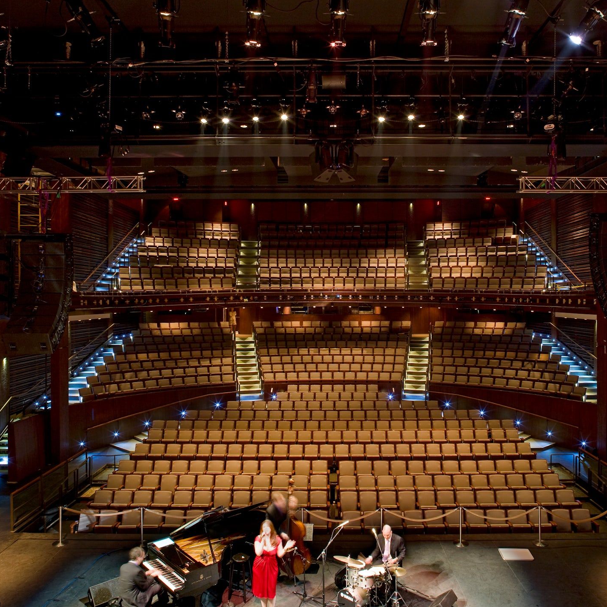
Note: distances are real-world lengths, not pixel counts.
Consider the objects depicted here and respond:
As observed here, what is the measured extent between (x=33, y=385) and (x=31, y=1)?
23.1 feet

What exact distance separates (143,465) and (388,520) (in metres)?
3.84

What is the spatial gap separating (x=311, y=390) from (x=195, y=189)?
17.5 feet

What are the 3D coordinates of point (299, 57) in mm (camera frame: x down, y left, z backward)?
(-3464, 50, -6659)

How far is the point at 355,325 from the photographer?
15436 millimetres

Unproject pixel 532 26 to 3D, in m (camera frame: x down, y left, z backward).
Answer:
(-3.95, -3.26, -6.61)

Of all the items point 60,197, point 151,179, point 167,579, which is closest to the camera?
point 167,579

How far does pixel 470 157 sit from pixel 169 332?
32.7 ft

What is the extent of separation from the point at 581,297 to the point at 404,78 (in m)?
6.28

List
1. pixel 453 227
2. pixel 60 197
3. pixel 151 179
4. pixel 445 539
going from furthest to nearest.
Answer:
1. pixel 453 227
2. pixel 151 179
3. pixel 60 197
4. pixel 445 539

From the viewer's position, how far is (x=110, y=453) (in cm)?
954

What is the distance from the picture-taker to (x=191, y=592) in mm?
4026

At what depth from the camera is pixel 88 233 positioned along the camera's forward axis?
1255cm

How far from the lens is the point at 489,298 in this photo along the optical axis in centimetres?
1247

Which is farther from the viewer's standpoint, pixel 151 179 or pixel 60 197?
pixel 151 179

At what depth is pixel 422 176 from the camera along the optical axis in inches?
447

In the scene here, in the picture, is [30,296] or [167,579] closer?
[167,579]

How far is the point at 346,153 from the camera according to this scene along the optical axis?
6.94 meters

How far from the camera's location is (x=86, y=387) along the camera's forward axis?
10272 millimetres

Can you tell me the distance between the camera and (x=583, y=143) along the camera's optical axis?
22.8ft

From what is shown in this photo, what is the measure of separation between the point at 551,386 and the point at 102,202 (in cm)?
1265

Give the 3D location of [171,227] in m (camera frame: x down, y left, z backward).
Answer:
(-2.60, 4.51, -16.13)
